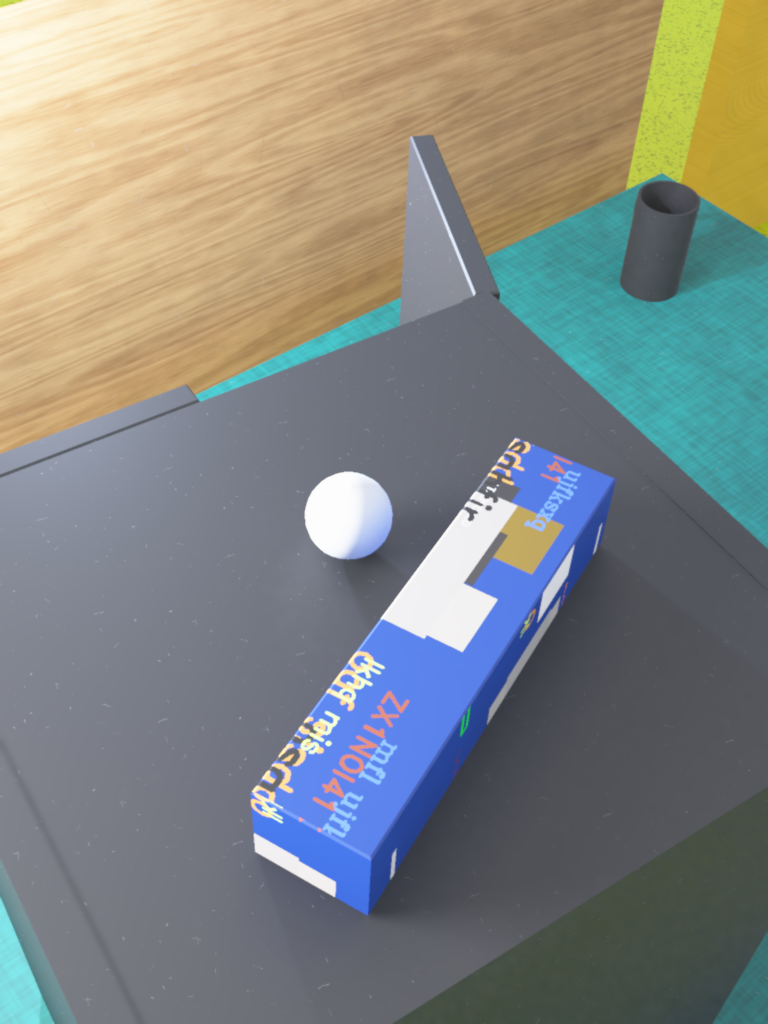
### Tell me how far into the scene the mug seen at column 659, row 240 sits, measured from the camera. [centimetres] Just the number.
137.4

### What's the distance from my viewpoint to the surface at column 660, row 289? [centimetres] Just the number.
142.1

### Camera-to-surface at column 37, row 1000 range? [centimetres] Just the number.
87.9

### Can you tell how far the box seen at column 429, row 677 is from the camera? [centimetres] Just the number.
43.8

